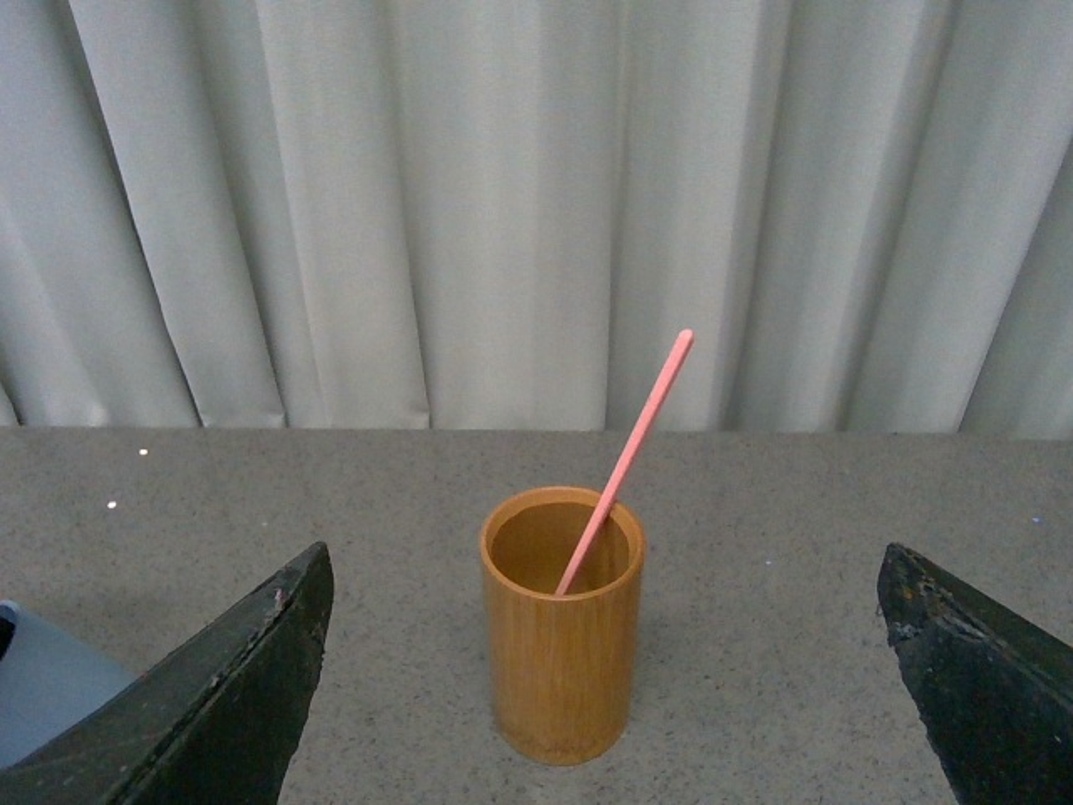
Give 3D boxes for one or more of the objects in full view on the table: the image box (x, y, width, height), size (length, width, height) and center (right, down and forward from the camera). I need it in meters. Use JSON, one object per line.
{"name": "orange-brown cup", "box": [479, 486, 166, 279], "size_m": [0.080, 0.077, 0.126], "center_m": [0.013, 0.123, 0.355]}

